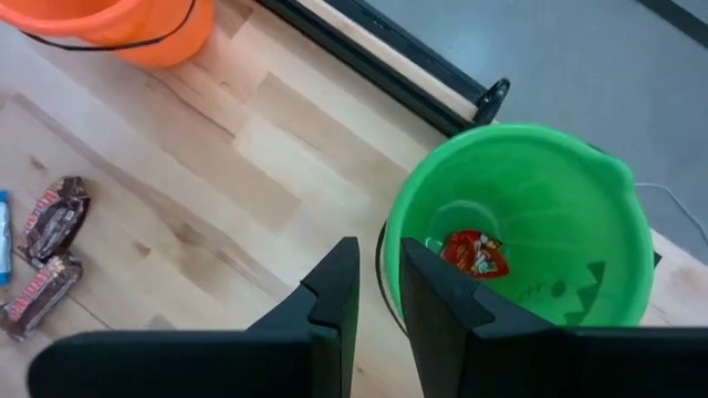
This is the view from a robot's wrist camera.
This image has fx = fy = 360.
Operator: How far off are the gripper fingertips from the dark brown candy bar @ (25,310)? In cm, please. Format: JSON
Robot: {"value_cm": 41.1}
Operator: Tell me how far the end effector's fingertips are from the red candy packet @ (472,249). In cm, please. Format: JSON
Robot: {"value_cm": 23.4}
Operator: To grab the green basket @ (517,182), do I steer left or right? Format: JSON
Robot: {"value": "right"}
